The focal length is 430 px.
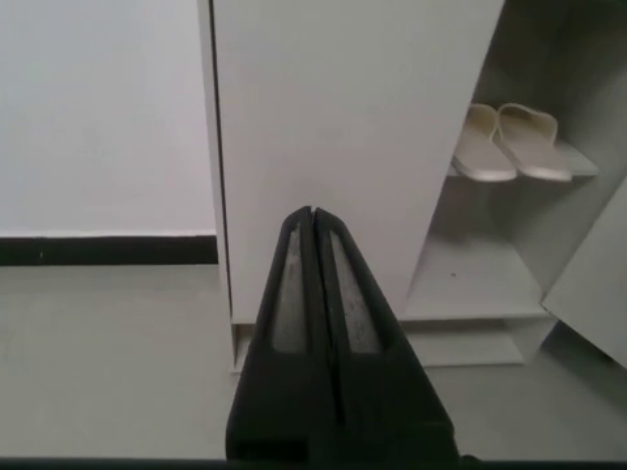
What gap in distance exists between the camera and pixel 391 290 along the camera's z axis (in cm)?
62.3

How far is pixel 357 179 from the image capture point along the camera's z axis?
492mm

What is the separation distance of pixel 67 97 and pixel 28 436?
1.764ft

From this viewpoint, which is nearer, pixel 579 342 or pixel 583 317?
pixel 583 317

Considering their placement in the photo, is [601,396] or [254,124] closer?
[254,124]

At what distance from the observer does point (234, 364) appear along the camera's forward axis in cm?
69.7

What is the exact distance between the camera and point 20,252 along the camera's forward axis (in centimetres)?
82.4

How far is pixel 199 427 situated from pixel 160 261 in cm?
36.1

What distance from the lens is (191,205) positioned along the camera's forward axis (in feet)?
2.688

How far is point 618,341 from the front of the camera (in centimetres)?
63.1

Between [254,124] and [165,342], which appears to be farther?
[165,342]

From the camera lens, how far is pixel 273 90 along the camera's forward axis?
1.345ft

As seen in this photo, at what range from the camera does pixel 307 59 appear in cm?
39.7

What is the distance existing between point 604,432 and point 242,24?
0.826 metres

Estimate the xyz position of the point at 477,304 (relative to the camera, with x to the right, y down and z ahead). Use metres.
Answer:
(0.261, 0.112, 0.714)

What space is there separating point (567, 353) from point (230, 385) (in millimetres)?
628

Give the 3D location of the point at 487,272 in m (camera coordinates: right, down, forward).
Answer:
(0.298, 0.064, 0.768)

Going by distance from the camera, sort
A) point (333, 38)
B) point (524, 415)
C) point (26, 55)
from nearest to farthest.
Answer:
1. point (333, 38)
2. point (26, 55)
3. point (524, 415)

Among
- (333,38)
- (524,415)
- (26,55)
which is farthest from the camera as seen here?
(524,415)

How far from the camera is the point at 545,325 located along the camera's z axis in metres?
0.736

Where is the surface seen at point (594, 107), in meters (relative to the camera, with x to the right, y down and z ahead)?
(0.389, -0.177, 0.631)

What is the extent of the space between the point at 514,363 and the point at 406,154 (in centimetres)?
53.3

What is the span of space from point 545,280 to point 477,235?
0.143m
